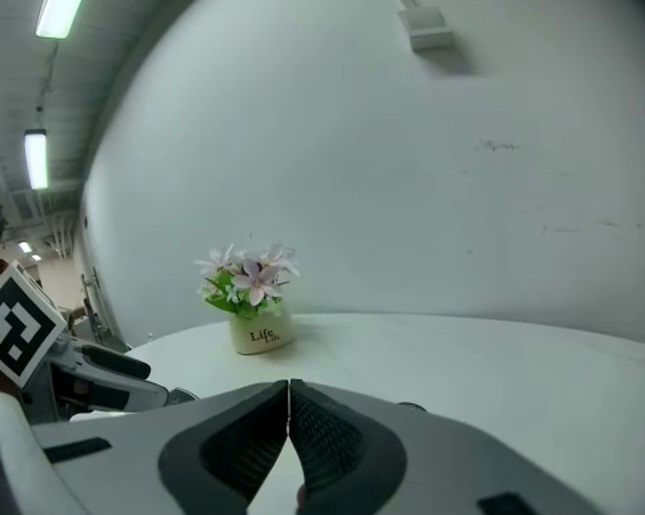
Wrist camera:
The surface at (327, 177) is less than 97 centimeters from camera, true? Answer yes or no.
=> yes
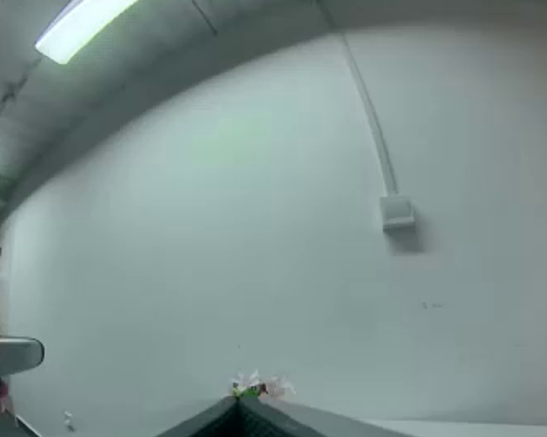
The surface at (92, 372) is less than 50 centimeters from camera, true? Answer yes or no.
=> no
